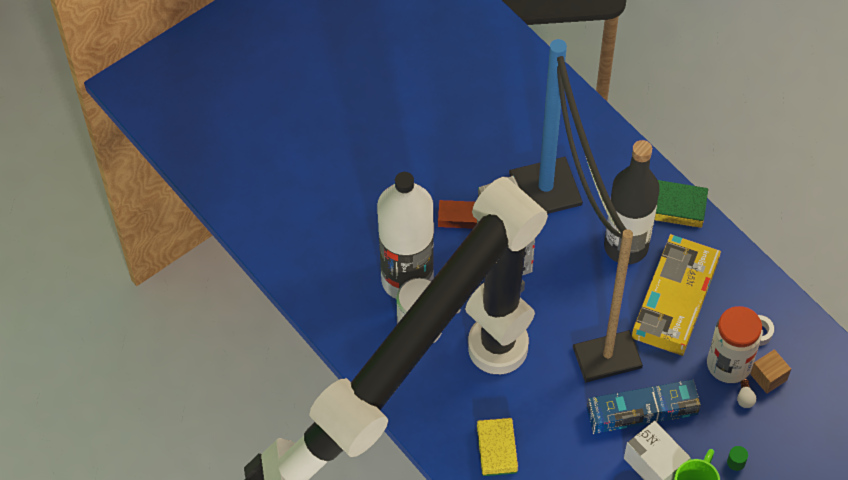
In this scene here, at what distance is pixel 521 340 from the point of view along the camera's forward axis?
3.104 metres

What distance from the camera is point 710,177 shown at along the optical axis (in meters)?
4.180

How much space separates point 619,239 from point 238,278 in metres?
1.162

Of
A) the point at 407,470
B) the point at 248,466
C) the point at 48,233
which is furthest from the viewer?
the point at 48,233

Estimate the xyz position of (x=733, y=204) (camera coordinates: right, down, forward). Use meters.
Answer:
(0.673, -0.077, 4.145)

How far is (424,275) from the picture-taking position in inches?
123.17

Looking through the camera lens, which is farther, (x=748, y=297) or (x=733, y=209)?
(x=733, y=209)

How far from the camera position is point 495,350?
308.1 centimetres

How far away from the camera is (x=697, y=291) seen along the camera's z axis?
123.77 inches

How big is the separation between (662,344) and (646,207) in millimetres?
233

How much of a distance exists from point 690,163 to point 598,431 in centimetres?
127.8

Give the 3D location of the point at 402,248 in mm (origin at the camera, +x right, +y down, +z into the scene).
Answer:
(-34, 14, 3031)

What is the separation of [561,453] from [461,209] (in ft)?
1.540

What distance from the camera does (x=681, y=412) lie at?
10.009ft

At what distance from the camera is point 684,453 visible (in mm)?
2971

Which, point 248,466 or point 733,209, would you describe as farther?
point 733,209

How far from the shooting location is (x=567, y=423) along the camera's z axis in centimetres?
306.7

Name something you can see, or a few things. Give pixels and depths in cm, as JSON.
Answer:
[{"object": "sponge", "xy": [497, 447], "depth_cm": 301.8}, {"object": "cylinder", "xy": [737, 458], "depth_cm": 299.9}]
